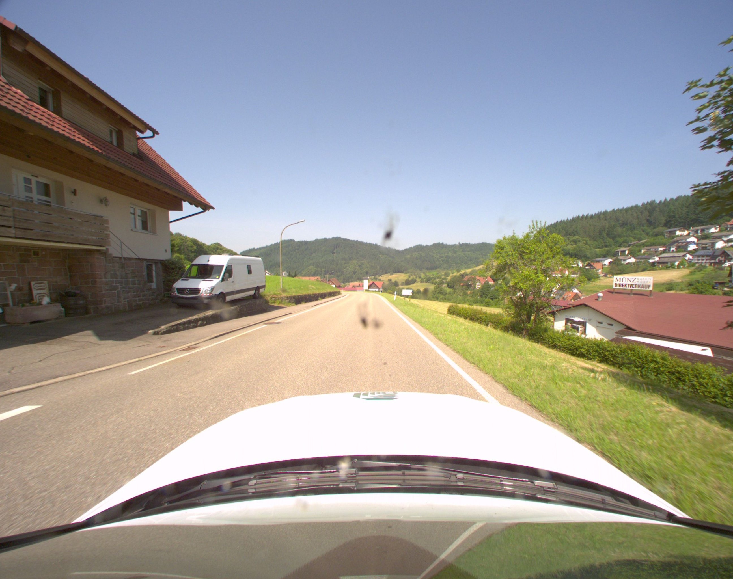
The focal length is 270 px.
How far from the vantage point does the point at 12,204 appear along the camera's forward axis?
7.11 metres

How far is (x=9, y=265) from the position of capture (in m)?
8.14

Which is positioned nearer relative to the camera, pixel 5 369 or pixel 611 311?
pixel 5 369

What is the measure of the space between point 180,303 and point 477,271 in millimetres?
18048

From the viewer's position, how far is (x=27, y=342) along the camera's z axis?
21.8ft

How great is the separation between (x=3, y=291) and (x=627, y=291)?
50.8 meters

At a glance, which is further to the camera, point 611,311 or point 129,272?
point 611,311

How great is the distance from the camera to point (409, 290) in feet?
130

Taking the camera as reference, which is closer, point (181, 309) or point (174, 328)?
point (174, 328)

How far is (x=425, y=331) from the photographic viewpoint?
949 cm

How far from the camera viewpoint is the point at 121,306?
1115cm

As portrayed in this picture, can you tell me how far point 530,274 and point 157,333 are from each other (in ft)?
57.8

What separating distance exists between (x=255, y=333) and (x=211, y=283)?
14.6 feet

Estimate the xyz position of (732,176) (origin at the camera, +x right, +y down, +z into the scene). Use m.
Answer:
(4.71, -1.43, 3.57)

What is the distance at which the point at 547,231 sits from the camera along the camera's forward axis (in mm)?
18848

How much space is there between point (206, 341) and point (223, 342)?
2.62 ft

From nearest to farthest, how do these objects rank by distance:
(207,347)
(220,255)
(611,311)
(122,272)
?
(207,347) < (122,272) < (220,255) < (611,311)

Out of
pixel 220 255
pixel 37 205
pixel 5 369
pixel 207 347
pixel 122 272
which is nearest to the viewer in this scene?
pixel 5 369

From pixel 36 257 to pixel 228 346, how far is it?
7530 millimetres

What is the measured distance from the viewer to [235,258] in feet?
48.0

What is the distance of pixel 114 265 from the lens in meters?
10.8

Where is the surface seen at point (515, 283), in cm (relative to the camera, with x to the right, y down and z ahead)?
(928, -24, 1769)

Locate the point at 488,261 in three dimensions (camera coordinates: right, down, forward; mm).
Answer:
(8058, -1800, 18954)
